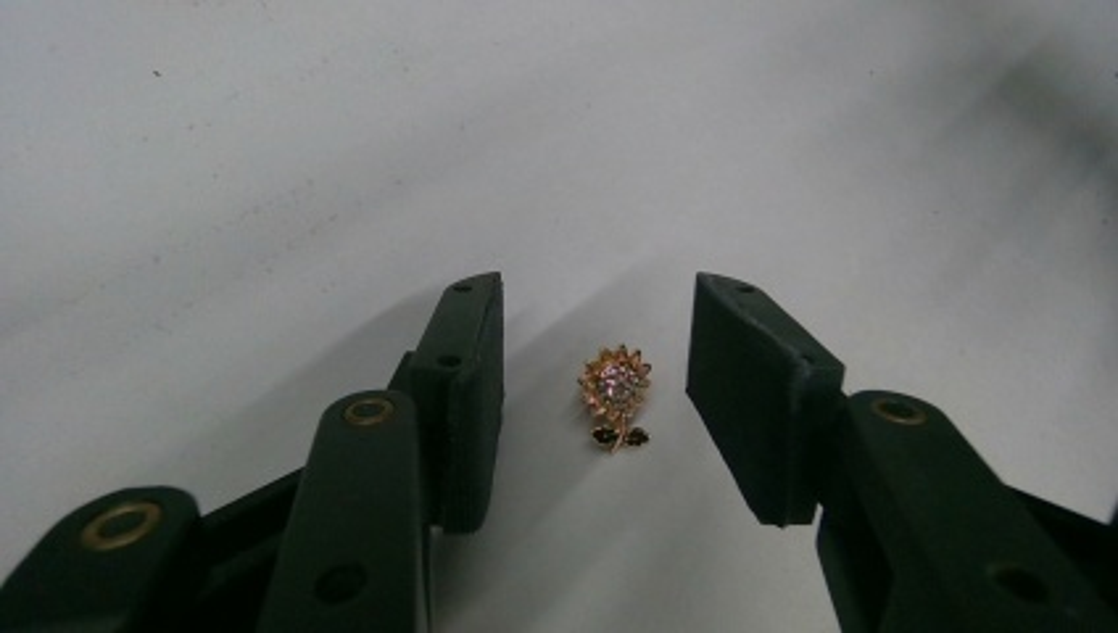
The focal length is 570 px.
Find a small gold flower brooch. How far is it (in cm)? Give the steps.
Position in the image: (613, 394)
Edge pixels: (614, 349), (614, 449)
Apparent size = 449 − 349 = 100 px
Real size ≈ 2.0 cm
Distance = focal length × real size ÷ apparent size = 570 × 2.0 ÷ 100 = 11.4 cm
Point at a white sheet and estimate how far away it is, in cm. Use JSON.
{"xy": [396, 146], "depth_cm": 12.1}
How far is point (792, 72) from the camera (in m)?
0.173
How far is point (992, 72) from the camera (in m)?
0.213
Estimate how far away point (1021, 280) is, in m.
0.177
